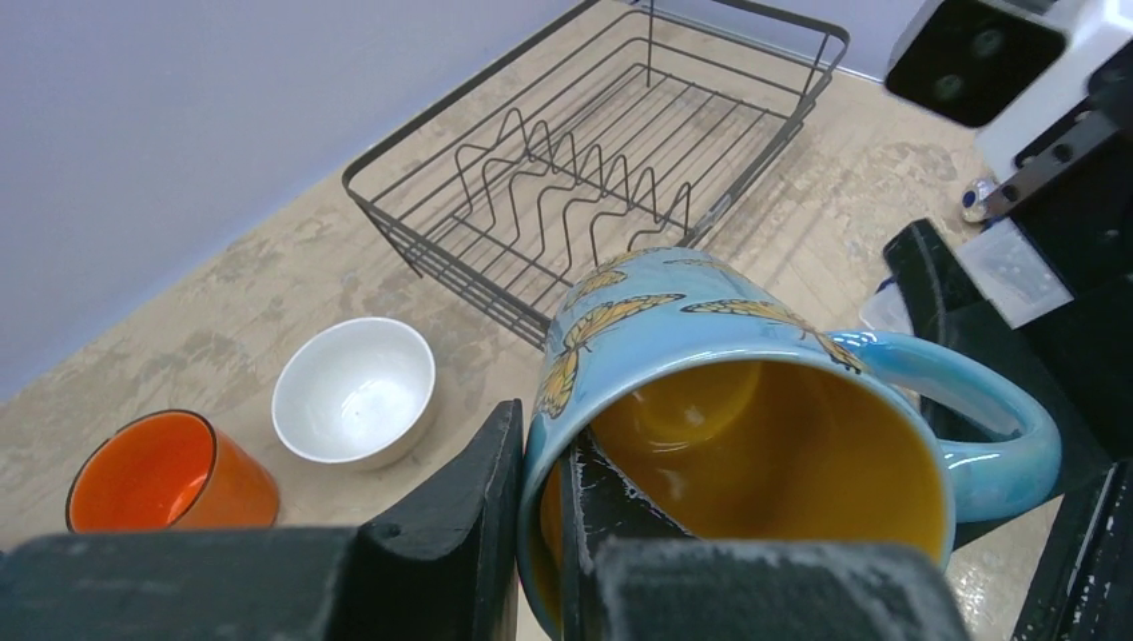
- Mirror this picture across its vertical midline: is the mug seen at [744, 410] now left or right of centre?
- left
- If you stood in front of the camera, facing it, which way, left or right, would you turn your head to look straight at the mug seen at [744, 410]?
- left
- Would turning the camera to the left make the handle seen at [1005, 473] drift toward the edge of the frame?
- yes
